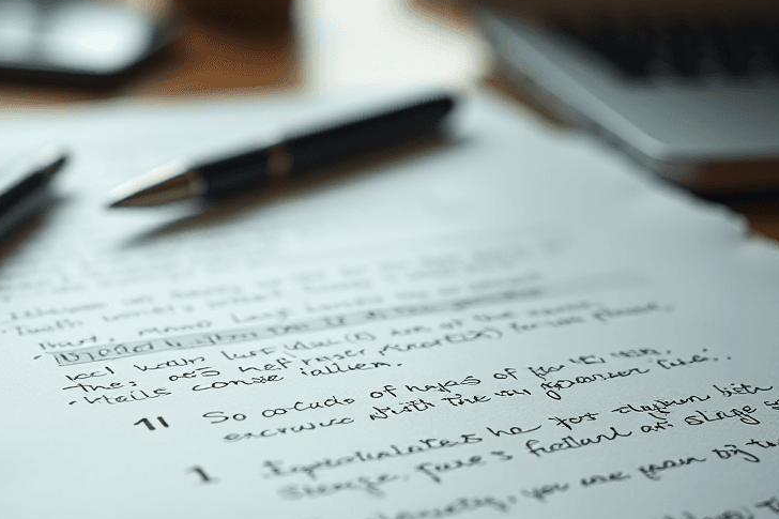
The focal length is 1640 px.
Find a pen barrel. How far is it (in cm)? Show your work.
Pixel: (366, 136)
Endpoints: (292, 157), (452, 107)
Size in the image = sqrt((452 - 292)^2 + (157 - 107)^2) = 168 px
Actual size ≈ 5.8 cm
Distance = focal length * actual size / size in the image = 1640 * 5.8 / 168 = 56.6 cm
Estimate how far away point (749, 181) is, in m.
0.534
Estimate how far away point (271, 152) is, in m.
0.540
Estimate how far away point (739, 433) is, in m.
0.402
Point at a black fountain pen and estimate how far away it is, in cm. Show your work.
Pixel: (285, 157)
Endpoints: (111, 203), (453, 105)
Size in the image = sqrt((453 - 111)^2 + (203 - 105)^2) = 356 px
Actual size ≈ 11.8 cm
Distance = focal length * actual size / size in the image = 1640 * 11.8 / 356 = 54.4 cm
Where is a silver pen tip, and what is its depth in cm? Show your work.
Pixel: (158, 187)
Endpoints: (109, 198), (201, 178)
Size in the image = sqrt((201 - 109)^2 + (198 - 178)^2) = 94 px
Actual size ≈ 2.9 cm
Distance = focal length * actual size / size in the image = 1640 * 2.9 / 94 = 50.6 cm
